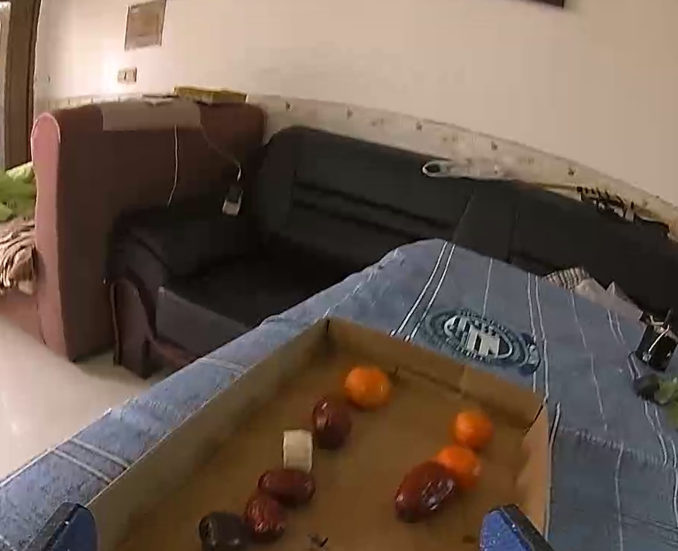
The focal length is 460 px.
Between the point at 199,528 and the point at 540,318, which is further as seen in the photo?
the point at 540,318

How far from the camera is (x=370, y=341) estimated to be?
1.269ft

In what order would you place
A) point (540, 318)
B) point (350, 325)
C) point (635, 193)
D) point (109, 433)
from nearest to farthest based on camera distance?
1. point (109, 433)
2. point (350, 325)
3. point (540, 318)
4. point (635, 193)

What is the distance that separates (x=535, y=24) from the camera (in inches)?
55.00

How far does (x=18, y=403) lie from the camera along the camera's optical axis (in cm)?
121.3

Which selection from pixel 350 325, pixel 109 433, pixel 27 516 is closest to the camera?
pixel 27 516

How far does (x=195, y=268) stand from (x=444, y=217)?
2.682 feet

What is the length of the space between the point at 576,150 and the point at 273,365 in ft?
5.08

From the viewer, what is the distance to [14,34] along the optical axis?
7.554ft

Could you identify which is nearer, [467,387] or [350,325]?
[467,387]

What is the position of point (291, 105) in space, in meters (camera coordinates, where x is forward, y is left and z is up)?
(1.913, 0.191, 0.757)

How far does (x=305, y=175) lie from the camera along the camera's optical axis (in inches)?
66.02

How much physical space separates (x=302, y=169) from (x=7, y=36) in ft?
8.42

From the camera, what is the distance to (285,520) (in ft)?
0.70

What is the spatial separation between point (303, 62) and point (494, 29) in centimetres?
80.1

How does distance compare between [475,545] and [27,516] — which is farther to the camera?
[475,545]

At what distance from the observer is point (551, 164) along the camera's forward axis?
150.9 cm

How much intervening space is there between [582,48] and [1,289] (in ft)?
7.74

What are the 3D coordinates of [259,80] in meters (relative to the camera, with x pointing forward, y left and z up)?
(1.948, 0.332, 0.908)

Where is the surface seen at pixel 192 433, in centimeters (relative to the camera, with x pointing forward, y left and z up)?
(24.3, 8.4, -8.9)

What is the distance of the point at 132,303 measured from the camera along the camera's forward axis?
140.3 centimetres

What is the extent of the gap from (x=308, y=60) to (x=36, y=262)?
1344mm

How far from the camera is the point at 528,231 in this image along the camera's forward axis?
137.2 cm
